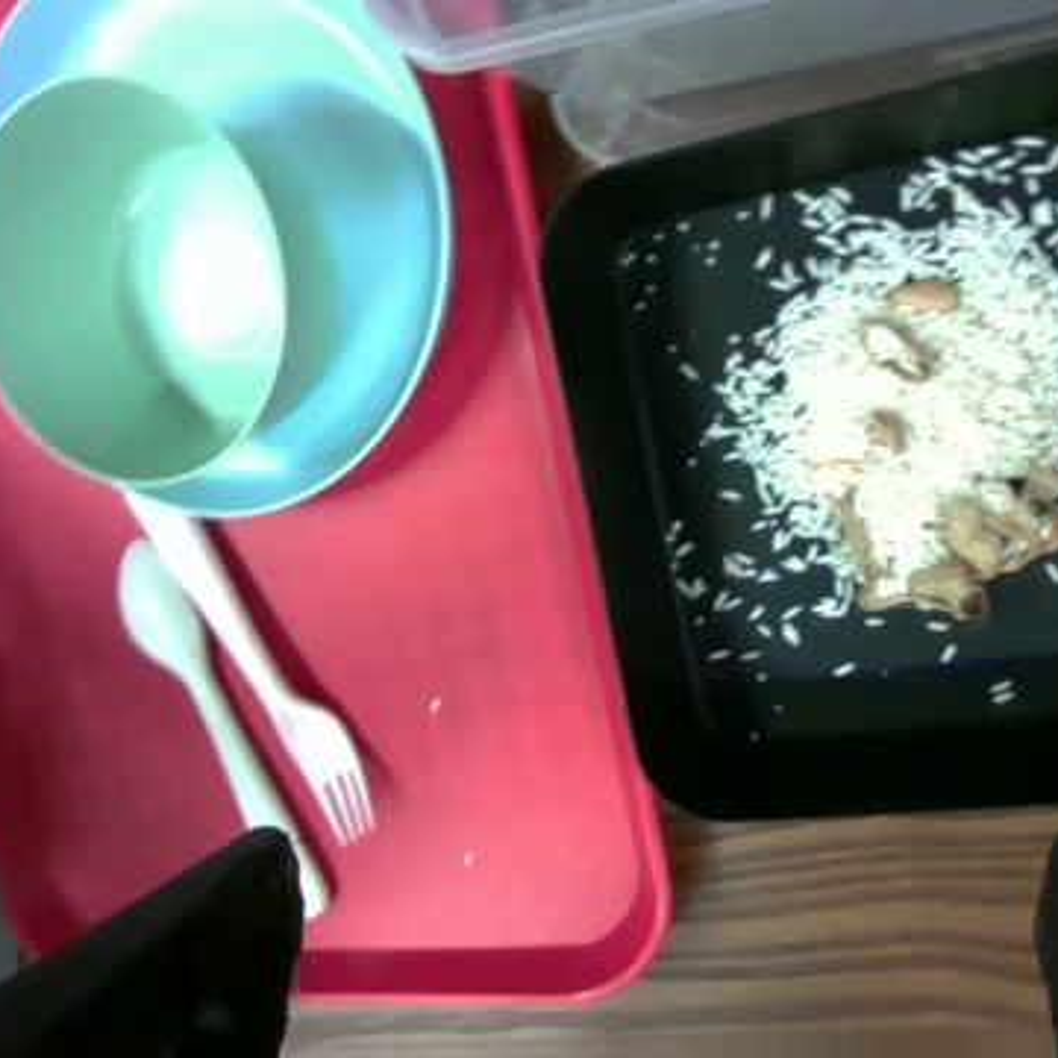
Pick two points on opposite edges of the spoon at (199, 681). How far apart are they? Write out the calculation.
Real size ≈ 14.9 cm
Edge pixels: (124, 560), (329, 893)
Size in pixels = √((329 − 124)² + (893 − 560)²) = 391 px
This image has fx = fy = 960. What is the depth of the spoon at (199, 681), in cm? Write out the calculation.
Depth = focal length × real size ÷ size in pixels = 960 × 14.9 ÷ 391 = 36.6 cm
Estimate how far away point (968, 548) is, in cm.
26.8
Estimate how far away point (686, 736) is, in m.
0.303
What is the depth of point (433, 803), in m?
0.348
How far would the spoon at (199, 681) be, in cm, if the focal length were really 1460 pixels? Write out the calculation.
Depth = focal length × real size ÷ size in pixels = 1460 × 14.9 ÷ 391 = 55.6 cm
